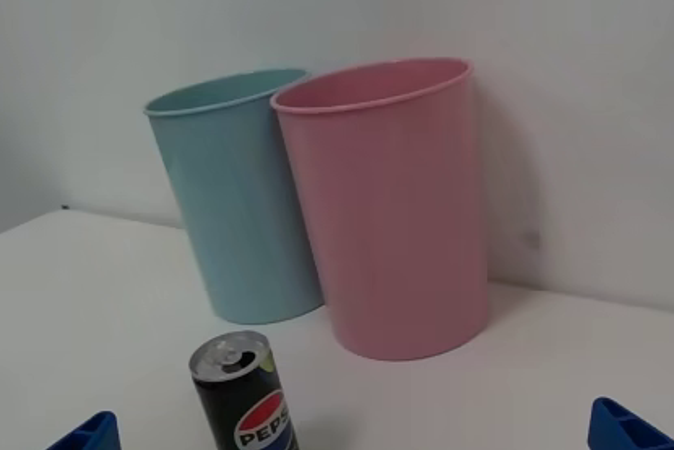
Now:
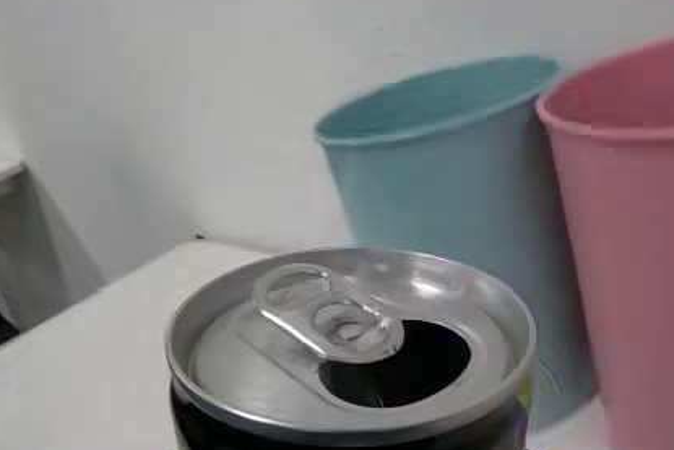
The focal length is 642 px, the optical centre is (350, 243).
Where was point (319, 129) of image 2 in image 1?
[147, 107]
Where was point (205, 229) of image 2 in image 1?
[69, 200]
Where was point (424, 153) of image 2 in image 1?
[208, 123]
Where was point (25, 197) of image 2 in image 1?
out of view
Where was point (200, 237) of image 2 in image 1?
[65, 207]
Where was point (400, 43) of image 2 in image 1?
[220, 54]
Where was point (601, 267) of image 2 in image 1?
[303, 193]
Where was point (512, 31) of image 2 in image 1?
[289, 53]
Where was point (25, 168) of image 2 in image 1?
out of view
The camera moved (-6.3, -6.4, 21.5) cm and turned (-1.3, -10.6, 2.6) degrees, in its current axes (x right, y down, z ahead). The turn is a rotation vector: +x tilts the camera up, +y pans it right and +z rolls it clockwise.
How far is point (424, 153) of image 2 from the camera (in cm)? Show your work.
In image 1: (208, 123)
Lens distortion: small
Corrected for the turn = (208, 123) rotated by (1.3, 10.6, -2.6) degrees = (323, 115)
Disparity in x = 323 - 424 = -101 px
Pixels from centre = 323 - 350 = -27 px
Depth = (focal length × move right - pixels from centre × move ahead) / disparity = (642 × (-6.3) - (-27) × 21.5) / (-101) = (-4044.6 - (-580.5)) / (-101) = -3464.1 / (-101) = 34.3 cm
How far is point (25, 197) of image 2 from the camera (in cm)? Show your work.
In image 1: out of view, so can't triangulate
Estimated depth ≈ 164.8 cm
